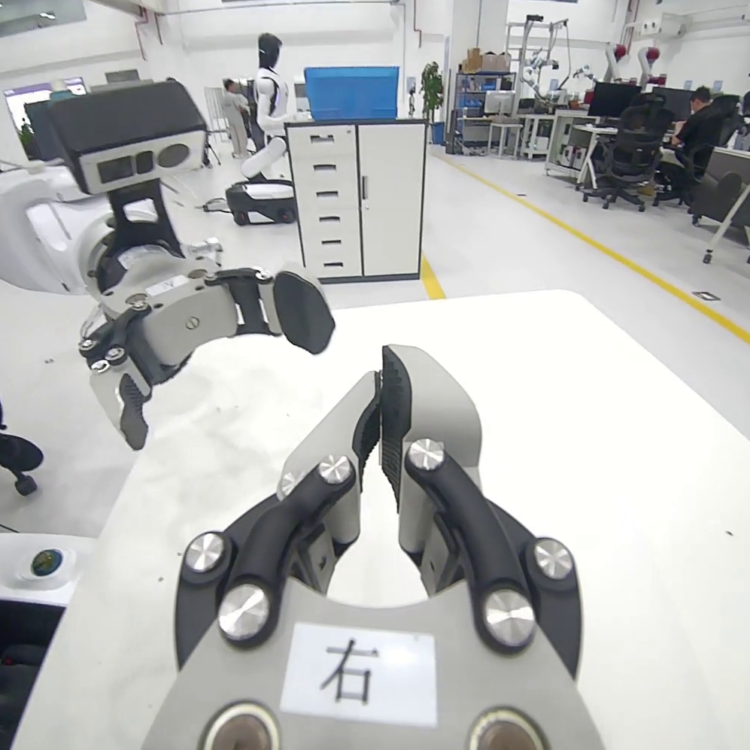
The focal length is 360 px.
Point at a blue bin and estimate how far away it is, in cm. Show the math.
Pixel: (350, 92)
Edges: (306, 94), (397, 91)
Apparent size = √((397 - 306)² + (94 - 91)²) = 91 px
Actual size ≈ 49.5 cm
Depth = focal length · actual size / apparent size = 360 · 49.5 / 91 = 195.8 cm
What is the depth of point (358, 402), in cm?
10.7
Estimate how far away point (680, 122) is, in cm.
369.6
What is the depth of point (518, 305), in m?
0.547
